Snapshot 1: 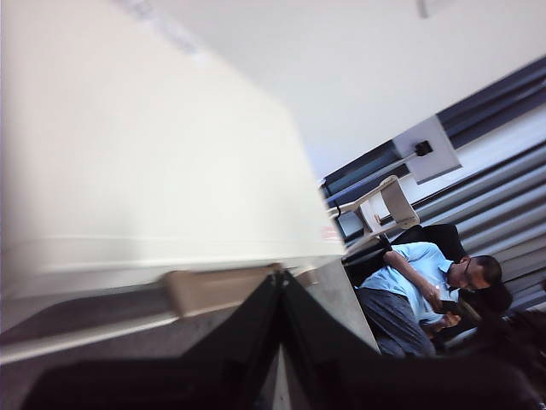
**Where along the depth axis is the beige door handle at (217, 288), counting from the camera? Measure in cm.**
About 23.8 cm.

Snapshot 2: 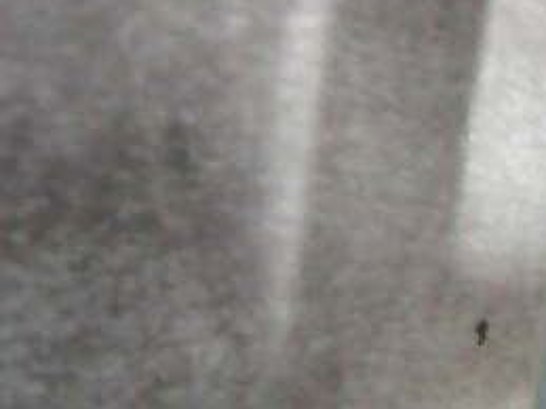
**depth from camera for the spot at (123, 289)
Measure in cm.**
About 10.4 cm.

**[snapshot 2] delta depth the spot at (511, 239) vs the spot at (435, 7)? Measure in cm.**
About 2.2 cm.

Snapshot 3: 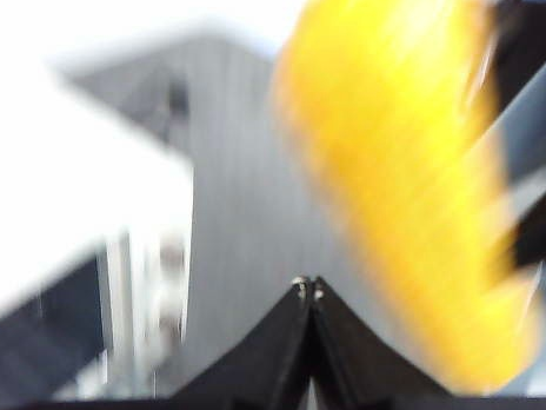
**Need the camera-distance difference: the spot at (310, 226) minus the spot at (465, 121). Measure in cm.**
About 56.2 cm.

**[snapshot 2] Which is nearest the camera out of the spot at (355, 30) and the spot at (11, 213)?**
The spot at (11, 213).

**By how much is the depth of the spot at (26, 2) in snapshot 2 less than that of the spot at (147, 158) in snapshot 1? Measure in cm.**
13.1 cm.

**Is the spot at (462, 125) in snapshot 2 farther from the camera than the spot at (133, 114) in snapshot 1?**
Nope.

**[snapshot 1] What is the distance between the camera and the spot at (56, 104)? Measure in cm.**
About 18.6 cm.

